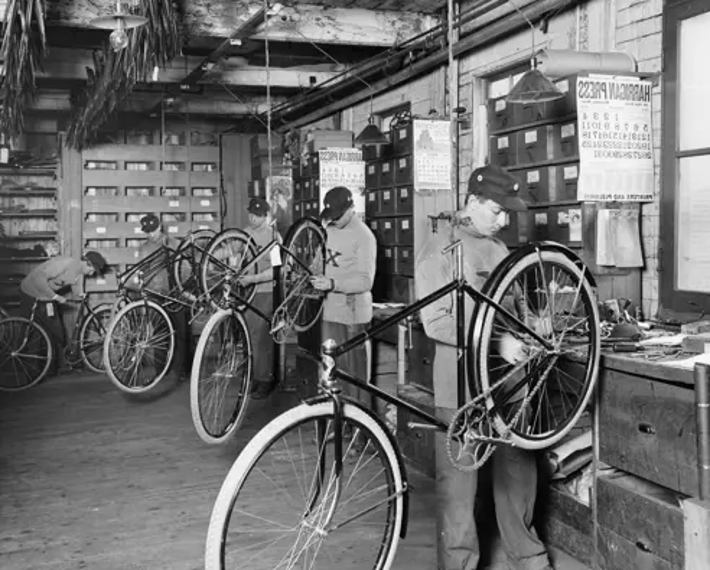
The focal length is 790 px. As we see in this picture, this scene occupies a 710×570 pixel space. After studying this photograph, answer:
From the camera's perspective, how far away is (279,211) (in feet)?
27.1

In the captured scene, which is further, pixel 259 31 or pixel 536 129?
pixel 259 31

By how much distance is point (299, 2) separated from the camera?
20.8 ft

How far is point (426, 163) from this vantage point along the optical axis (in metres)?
5.84

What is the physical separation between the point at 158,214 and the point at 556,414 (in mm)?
6938

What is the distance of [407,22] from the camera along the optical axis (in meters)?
6.72

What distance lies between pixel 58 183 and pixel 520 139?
21.1ft

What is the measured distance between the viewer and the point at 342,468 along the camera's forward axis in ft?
8.36

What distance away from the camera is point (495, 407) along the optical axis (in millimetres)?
2936

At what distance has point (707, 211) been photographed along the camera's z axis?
4012 millimetres

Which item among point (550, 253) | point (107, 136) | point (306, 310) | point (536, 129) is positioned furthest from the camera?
point (107, 136)

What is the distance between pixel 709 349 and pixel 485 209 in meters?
1.02

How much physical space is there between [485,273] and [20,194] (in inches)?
310

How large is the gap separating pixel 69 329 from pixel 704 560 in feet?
26.4

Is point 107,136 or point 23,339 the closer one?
point 23,339

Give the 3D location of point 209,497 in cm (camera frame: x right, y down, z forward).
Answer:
(-80, 116, 432)

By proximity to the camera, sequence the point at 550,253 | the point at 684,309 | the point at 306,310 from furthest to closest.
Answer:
the point at 306,310
the point at 684,309
the point at 550,253

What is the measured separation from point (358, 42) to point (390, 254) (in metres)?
1.79

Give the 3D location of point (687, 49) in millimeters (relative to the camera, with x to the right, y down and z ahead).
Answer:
(1676, -1187, 4082)

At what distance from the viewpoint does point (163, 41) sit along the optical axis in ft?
17.6

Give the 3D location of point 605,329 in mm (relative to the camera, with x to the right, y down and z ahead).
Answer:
(1123, 201, 3616)

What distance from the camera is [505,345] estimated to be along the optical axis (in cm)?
308

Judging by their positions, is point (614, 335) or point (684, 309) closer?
point (614, 335)
